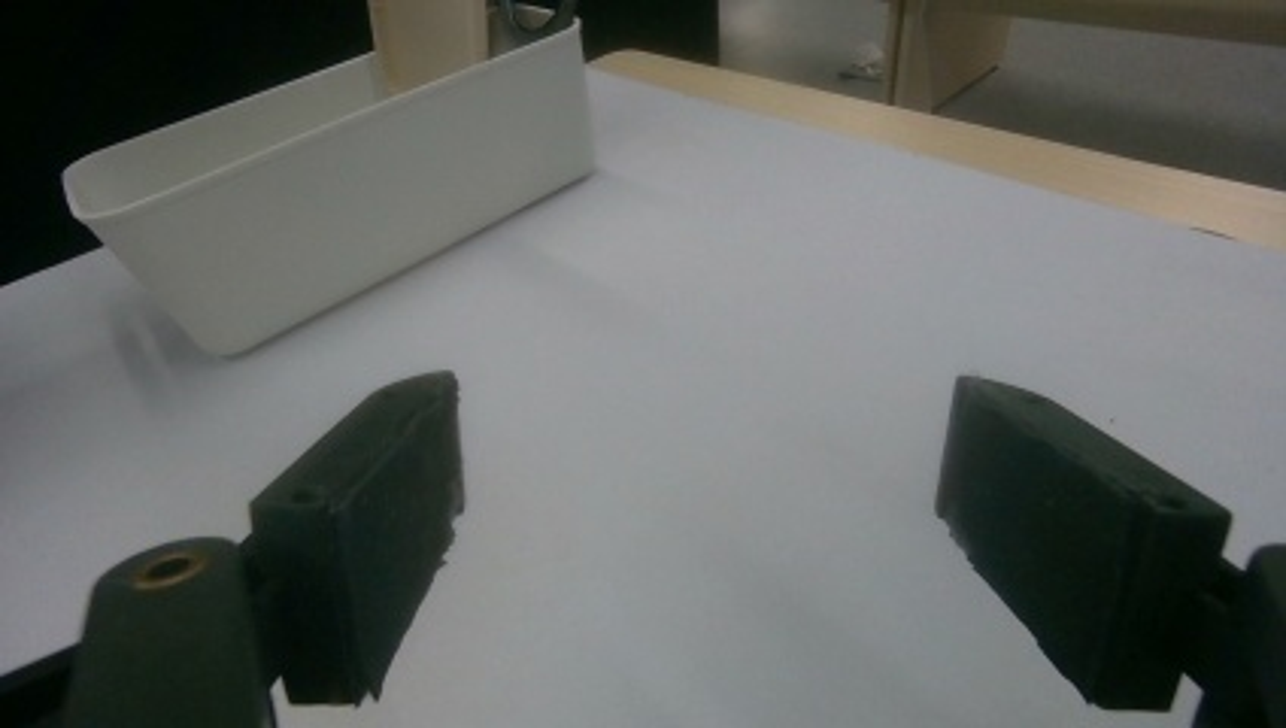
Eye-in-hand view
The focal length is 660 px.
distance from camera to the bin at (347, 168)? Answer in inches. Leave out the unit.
13.3

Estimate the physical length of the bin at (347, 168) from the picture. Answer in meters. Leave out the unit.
0.259

